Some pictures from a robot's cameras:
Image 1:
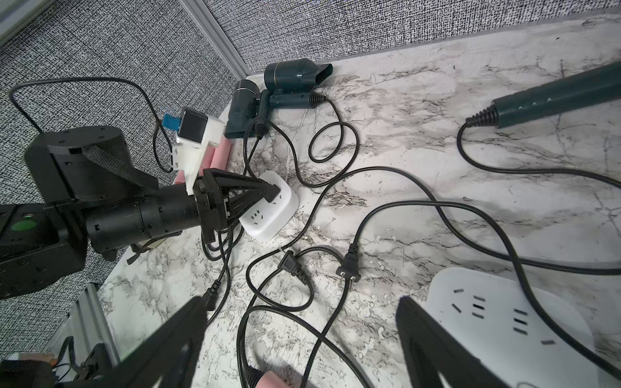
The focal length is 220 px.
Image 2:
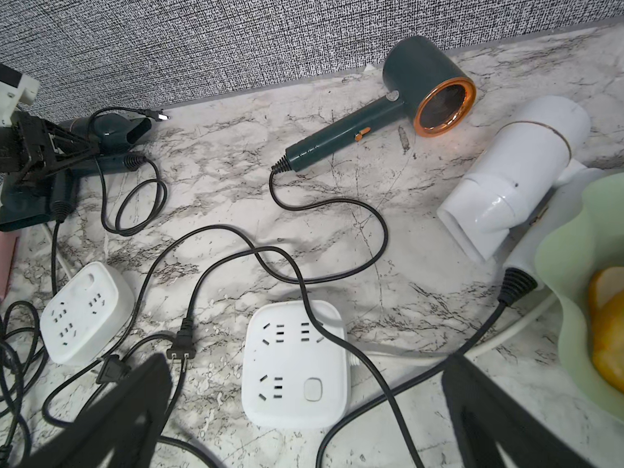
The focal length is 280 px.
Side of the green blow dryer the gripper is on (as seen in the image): left
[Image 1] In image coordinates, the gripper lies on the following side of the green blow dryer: left.
